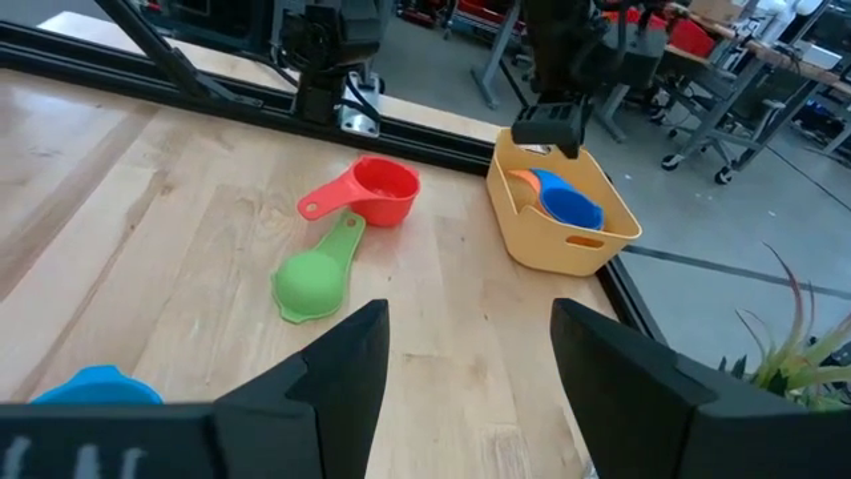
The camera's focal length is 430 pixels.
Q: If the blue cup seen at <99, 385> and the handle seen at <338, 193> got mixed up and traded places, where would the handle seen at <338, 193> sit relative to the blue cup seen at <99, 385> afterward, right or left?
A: left
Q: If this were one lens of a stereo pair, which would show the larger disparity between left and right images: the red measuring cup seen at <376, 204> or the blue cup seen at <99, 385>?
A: the blue cup
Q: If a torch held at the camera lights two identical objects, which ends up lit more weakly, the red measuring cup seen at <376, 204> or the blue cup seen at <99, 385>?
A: the red measuring cup
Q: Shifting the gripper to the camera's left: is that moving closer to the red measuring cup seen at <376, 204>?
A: yes
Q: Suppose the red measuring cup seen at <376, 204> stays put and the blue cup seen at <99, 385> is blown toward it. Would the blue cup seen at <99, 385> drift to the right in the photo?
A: yes
